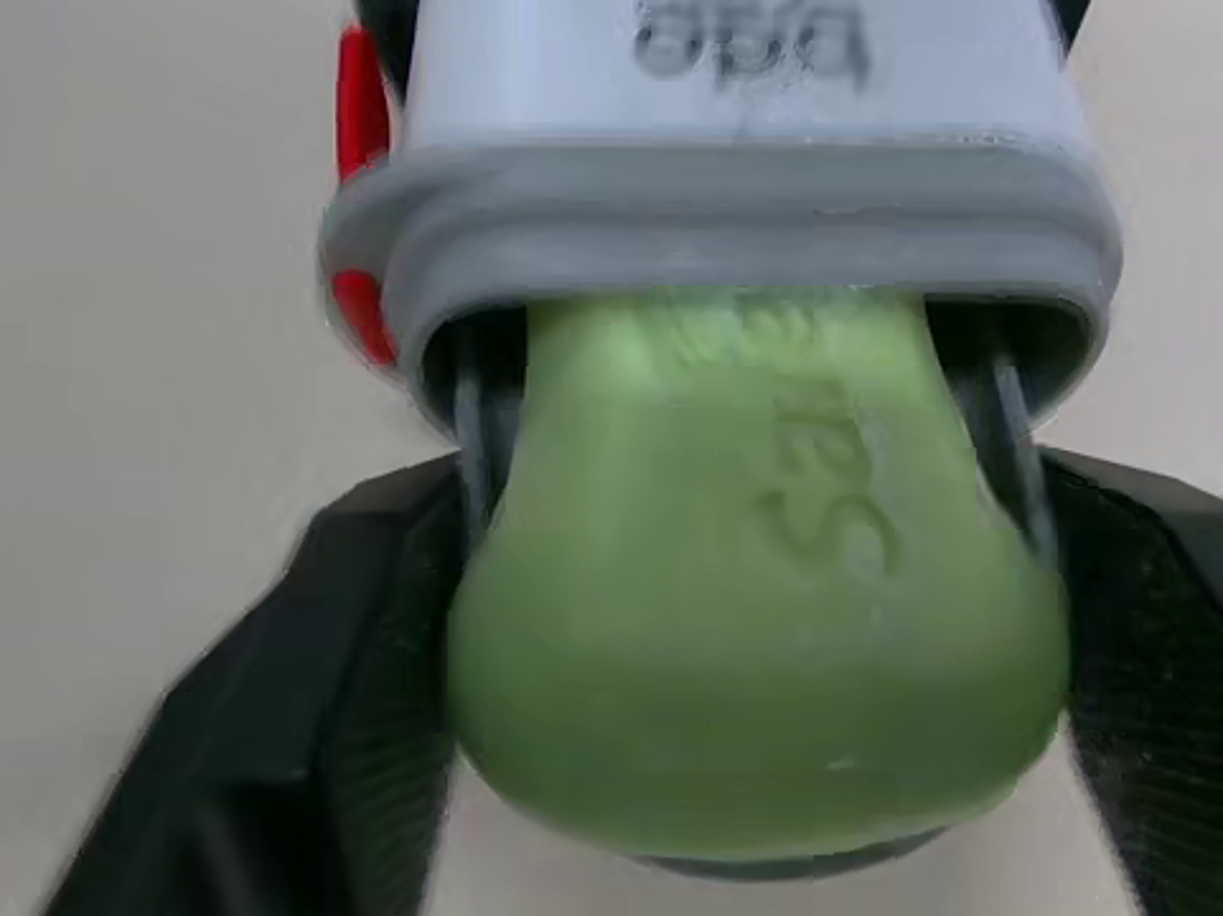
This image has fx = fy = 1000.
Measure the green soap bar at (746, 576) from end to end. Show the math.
Actual span ~ 4.5 cm
Edges: (463, 584), (1045, 568)
Apparent span = sqrt((1045 - 463)**2 + (584 - 568)**2) = 582 px
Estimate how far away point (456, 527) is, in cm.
8.5
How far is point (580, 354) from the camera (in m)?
0.076
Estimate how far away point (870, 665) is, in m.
0.069
